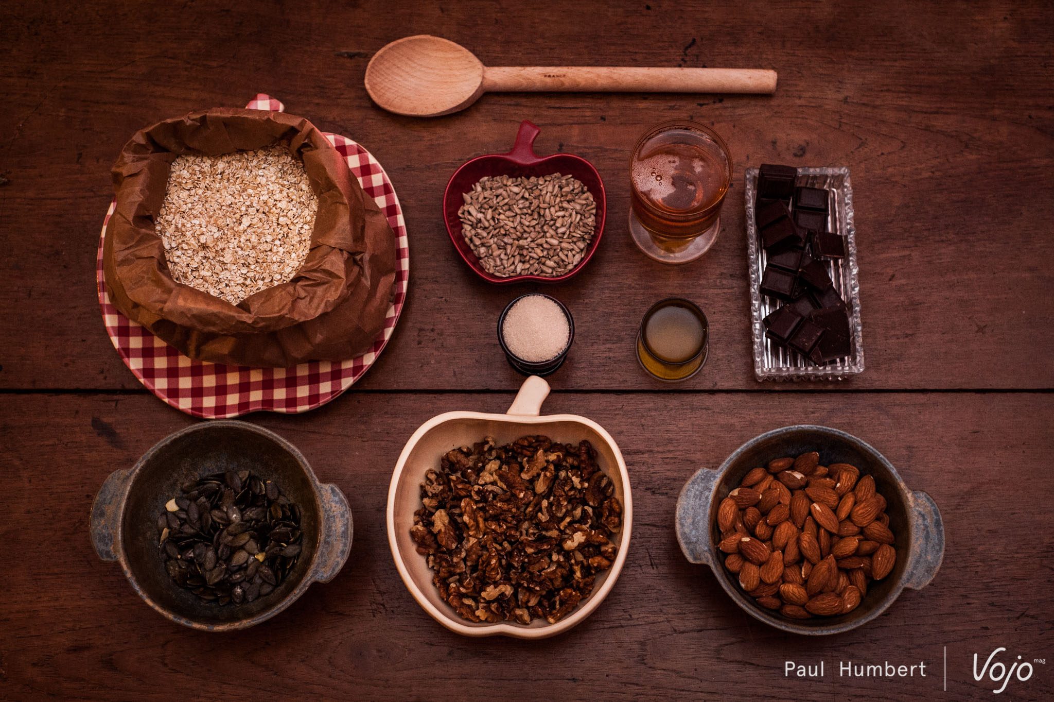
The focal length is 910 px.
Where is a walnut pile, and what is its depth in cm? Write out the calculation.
Location: (517, 527)
Edges: (419, 550), (621, 504)
Size in the image = √((621 − 419)² + (550 − 504)²) = 207 px
Actual size ≈ 13.5 cm
Distance = focal length × actual size / size in the image = 910 × 13.5 / 207 = 59.3 cm
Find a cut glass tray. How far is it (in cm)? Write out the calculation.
Location: (837, 270)
Edges: (799, 379), (814, 169)
Size in the image = √((814 − 799)² + (379 − 169)²) = 211 px
Actual size ≈ 14.9 cm
Distance = focal length × actual size / size in the image = 910 × 14.9 / 211 = 64.3 cm
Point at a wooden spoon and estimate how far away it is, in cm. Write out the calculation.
Location: (467, 78)
Edges: (366, 75), (774, 81)
Size in the image = √((774 − 366)² + (81 − 75)²) = 408 px
Actual size ≈ 29.9 cm
Distance = focal length × actual size / size in the image = 910 × 29.9 / 408 = 66.7 cm
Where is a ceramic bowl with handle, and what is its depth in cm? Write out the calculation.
Location: (831, 448)
Edges: (680, 496), (943, 545)
Size in the image = √((943 − 680)² + (545 − 496)²) = 268 px
Actual size ≈ 17.1 cm
Distance = focal length × actual size / size in the image = 910 × 17.1 / 268 = 58.1 cm
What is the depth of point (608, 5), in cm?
68.5
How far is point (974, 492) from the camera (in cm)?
63.8
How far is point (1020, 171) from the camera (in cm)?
67.0
